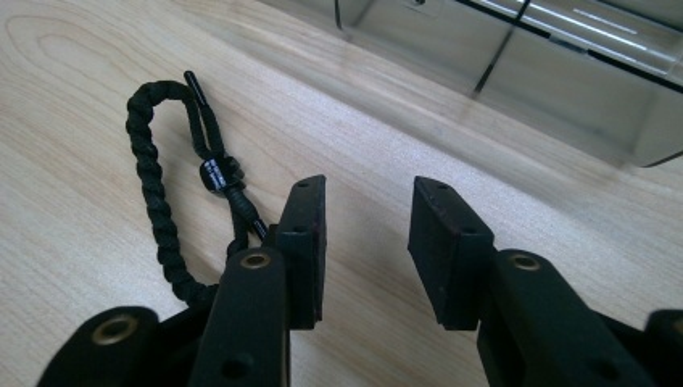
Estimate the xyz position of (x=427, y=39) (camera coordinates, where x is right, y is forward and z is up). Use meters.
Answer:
(0.037, 0.147, 0.065)

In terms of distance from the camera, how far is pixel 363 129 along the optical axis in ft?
0.449

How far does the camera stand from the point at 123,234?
0.130 meters

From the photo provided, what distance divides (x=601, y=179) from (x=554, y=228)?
1.04 inches

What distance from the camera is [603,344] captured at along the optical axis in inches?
1.96

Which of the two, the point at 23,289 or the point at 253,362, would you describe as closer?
the point at 253,362

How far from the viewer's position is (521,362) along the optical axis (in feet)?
0.189

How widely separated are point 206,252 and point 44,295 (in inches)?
2.38

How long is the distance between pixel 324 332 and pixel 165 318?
2.19 inches

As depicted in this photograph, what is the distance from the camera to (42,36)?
0.160 meters

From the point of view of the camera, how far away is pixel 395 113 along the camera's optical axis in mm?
138

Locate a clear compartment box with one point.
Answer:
[564,73]

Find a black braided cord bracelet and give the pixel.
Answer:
[152,186]

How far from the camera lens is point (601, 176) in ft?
0.416

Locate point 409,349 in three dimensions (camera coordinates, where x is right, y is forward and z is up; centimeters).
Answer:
(2.2, 11.4, -5.1)

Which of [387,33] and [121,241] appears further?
[387,33]

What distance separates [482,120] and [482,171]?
21mm

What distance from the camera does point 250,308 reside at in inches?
2.25
